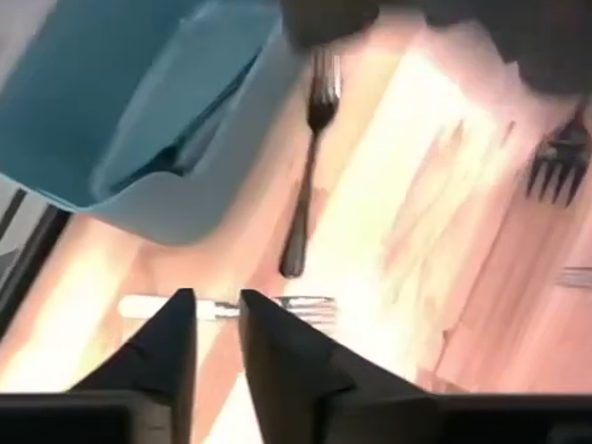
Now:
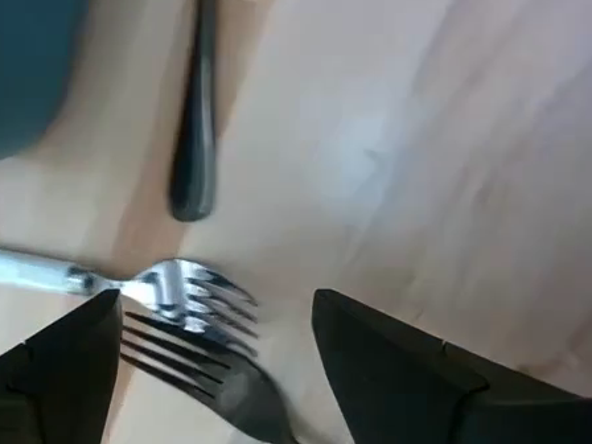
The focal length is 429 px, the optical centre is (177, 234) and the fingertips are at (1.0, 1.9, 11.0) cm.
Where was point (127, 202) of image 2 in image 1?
[253, 270]
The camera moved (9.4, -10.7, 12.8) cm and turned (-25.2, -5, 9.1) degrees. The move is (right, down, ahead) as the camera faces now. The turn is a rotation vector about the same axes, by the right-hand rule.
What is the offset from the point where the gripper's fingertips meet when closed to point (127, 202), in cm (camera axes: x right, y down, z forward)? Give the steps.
Same point in image 1: (253, 270)
Lens distortion: small
With the camera's turn undone = (253, 270) rotated by (25.2, 5, -9.1) degrees = (289, 56)
Shift in x = 289 - 127 = 162 px
Pixels from centre = 289 - 177 = 112 px
Depth = (focal length * move right - pixels from centre * move ahead) / shift = (429 * 9.4 - 112 * 12.8) / 162 = (4032.6 - 1433.6) / 162 = 2599 / 162 = 16.0 cm
Right of the camera = (x - centre x) * depth / focal length = (127 - 177) * 16.0 / 429 = -1.9 cm
Down from the camera = (y - centre y) * depth / focal length = (202 - 234) * 16.0 / 429 = -1.2 cm
From the fingertips = (right, down, depth) - fingertips = (-1.9, -1.2, 16.0) - (1.0, 1.9, 11.0) = (-2.9, -3.1, 5.0) cm
Would the fingertips close on that exact spot? no
